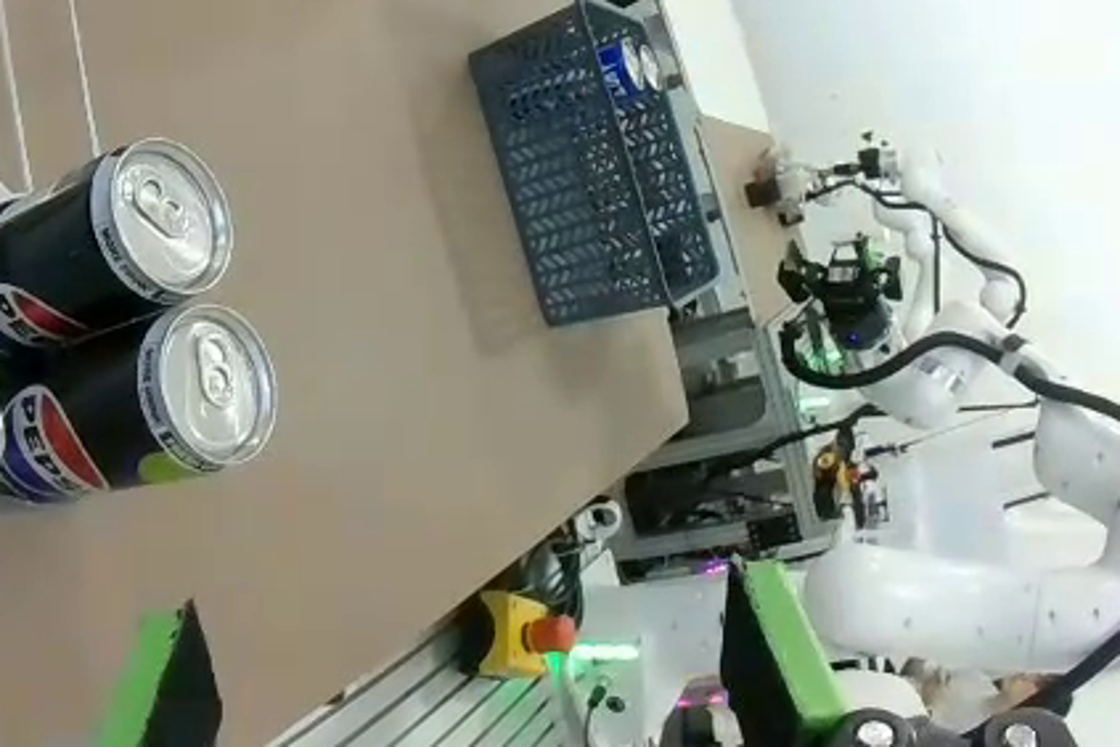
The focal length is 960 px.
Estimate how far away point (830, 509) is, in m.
2.863
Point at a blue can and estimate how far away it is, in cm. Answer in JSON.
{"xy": [623, 72], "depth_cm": 86.3}
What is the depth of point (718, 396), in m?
3.079
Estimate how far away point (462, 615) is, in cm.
92.4
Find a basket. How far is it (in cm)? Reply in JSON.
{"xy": [612, 223], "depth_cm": 85.5}
